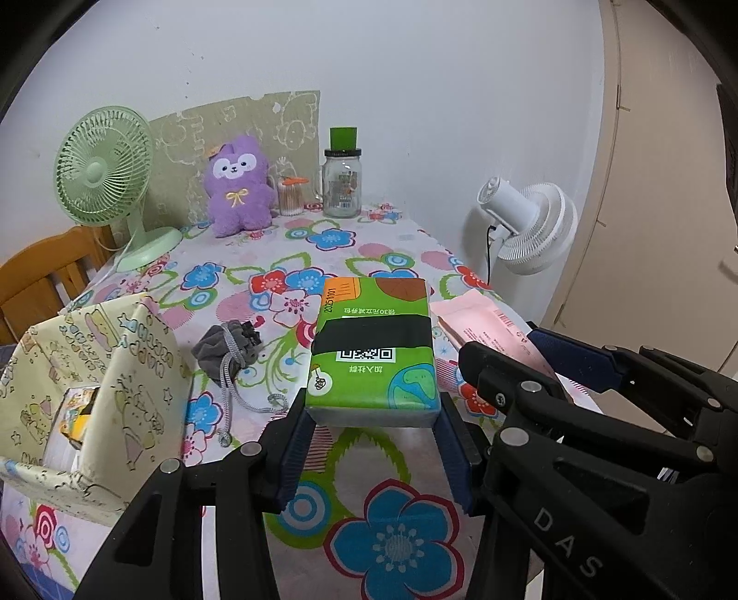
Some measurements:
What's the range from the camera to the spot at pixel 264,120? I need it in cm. 47.9 cm
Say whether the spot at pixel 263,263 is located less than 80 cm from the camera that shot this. yep
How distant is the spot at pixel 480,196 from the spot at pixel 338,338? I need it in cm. 72.3 cm
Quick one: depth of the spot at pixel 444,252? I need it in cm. 44.6 cm
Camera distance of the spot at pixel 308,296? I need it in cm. 33.5 cm
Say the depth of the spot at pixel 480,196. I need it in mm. 674 mm
